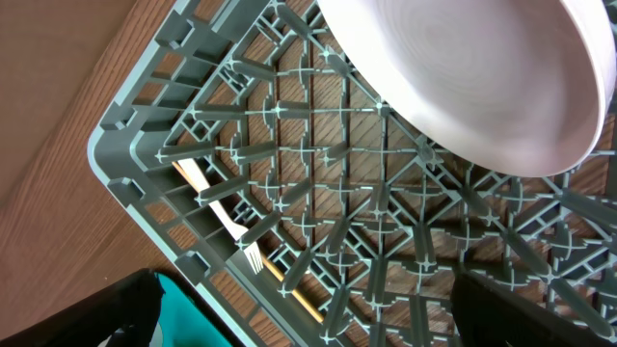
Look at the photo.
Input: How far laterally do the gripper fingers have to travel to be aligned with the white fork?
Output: Left: 0.124 m.
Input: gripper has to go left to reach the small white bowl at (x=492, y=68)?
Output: No.
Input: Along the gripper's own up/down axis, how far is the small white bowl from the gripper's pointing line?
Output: Up: 0.051 m.
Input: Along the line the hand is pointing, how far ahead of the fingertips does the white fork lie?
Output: 0.243 m.
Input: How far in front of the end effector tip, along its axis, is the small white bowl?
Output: 0.116 m.
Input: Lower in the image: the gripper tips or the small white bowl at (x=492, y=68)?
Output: The gripper tips.
